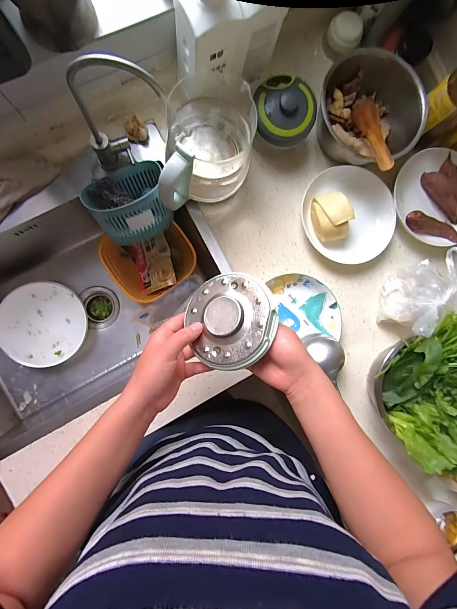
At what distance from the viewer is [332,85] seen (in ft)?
1.999

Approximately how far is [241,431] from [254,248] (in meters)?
0.362

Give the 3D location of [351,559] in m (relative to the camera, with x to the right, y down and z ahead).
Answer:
(0.092, 0.190, 0.225)

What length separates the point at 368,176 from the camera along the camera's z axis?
0.625 meters

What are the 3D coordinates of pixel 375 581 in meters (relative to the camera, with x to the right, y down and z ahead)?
(0.105, 0.198, 0.217)

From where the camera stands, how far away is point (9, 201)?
570 millimetres

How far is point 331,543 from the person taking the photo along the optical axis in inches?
9.22

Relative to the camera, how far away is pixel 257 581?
20.2 cm

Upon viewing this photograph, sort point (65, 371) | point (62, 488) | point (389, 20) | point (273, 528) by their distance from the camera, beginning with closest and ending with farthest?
1. point (273, 528)
2. point (62, 488)
3. point (389, 20)
4. point (65, 371)

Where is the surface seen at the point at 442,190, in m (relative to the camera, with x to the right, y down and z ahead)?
(0.451, -0.239, 0.638)

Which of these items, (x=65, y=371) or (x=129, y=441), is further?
(x=65, y=371)

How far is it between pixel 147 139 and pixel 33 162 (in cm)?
22.0

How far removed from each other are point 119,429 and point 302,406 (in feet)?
0.742

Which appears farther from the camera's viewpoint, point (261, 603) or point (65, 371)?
point (65, 371)

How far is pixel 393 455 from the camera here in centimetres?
67.3

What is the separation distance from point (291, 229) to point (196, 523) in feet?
1.823

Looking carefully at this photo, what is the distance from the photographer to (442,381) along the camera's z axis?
53.5 cm

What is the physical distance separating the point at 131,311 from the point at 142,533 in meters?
0.645

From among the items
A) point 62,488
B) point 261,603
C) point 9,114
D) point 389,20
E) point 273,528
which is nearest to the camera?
point 261,603

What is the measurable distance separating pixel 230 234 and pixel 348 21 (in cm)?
49.5

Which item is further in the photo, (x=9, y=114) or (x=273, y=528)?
(x=9, y=114)

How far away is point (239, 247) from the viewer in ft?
2.094

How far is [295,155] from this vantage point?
0.653 metres
